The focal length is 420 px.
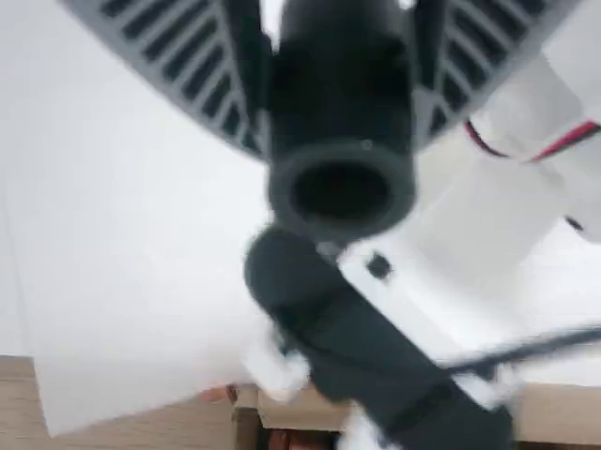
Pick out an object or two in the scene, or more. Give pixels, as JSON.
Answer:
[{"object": "black hollow sleeve", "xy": [341, 187]}]

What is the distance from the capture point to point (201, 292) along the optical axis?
31.5 cm

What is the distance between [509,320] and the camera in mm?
263

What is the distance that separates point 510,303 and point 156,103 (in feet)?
0.986

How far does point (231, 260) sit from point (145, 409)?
0.126 meters

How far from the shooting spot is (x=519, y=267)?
264 millimetres

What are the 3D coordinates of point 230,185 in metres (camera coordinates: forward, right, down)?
(0.320, -0.061, -0.030)

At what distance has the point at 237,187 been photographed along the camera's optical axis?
31.8cm

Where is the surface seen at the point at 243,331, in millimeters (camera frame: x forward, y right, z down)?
(303, -49, 76)

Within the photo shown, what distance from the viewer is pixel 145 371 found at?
0.316 metres

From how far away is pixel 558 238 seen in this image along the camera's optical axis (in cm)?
26.0

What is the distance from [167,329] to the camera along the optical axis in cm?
31.7

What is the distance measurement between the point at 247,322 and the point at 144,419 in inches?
4.17

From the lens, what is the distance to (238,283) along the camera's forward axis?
0.309 m

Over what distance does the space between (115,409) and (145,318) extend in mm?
70
